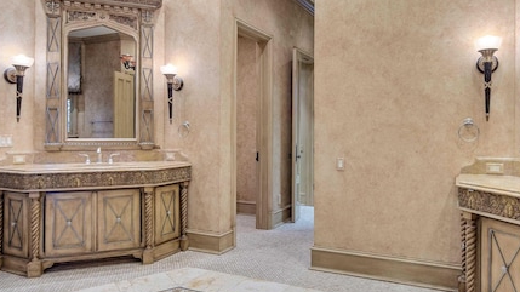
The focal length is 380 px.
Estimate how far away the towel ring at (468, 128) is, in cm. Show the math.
Edge pixels: (468, 117), (468, 142)
Physical size ≈ 21.7 cm
Size in pixels = 142 - 117 = 25 px
Depth = focal length * physical size / size in pixels = 380 * 21.7 / 25 = 329.8 cm
